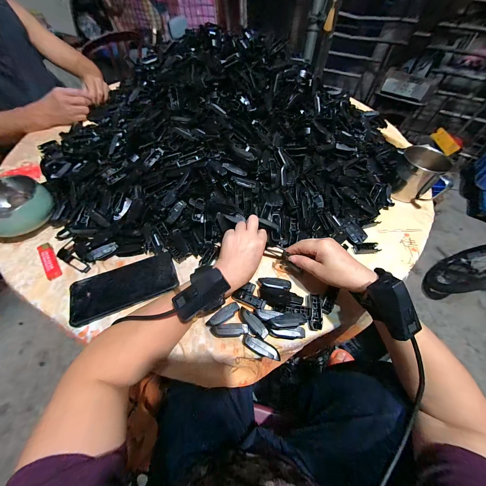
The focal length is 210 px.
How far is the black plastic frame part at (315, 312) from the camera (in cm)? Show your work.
Edges: (313, 293), (315, 331)
Actual size ≈ 6.0 cm
Size in pixels = √((315 - 313)² + (331 - 293)²) = 38 px
Distance from the camera = focal length · actual size / size in pixels = 210 · 6.0 / 38 = 33.2 cm
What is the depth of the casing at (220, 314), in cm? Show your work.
Edges: (208, 326), (237, 303)
Actual size ≈ 5.8 cm
Size in pixels = √((237 - 208)² + (326 - 303)²) = 37 px
Distance from the camera = focal length · actual size / size in pixels = 210 · 5.8 / 37 = 32.9 cm
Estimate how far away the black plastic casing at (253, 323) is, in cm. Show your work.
Edges: (240, 308), (266, 337)
Actual size ≈ 5.9 cm
Size in pixels = √((266 - 240)² + (337 - 308)²) = 39 px
Distance from the camera = focal length · actual size / size in pixels = 210 · 5.9 / 39 = 31.8 cm
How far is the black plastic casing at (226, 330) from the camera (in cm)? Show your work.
Edges: (210, 332), (248, 328)
Actual size ≈ 5.7 cm
Size in pixels = √((248 - 210)² + (332 - 328)²) = 38 px
Distance from the camera = focal length · actual size / size in pixels = 210 · 5.7 / 38 = 31.5 cm
